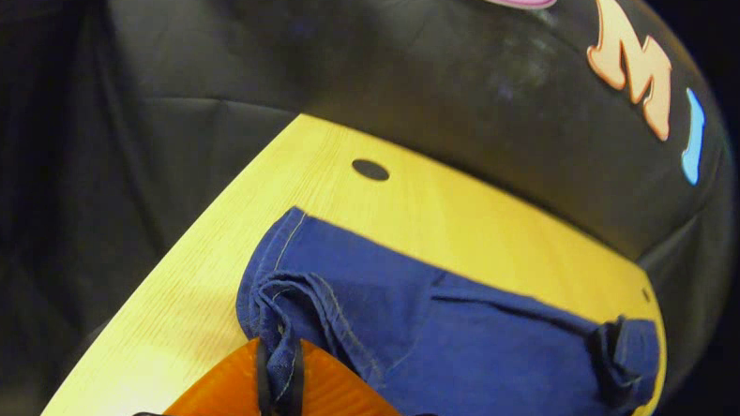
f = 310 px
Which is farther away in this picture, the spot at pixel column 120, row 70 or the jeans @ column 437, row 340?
the spot at pixel column 120, row 70

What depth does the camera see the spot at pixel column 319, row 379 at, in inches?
roughly 3.8 in

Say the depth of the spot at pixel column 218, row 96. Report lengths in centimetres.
roughly 42.5 cm

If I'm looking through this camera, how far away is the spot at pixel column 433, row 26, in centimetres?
roughly 35.4 cm

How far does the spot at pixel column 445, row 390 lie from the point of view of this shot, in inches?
roughly 6.7 in

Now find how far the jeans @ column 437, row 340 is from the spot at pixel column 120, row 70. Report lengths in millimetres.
roughly 631 mm

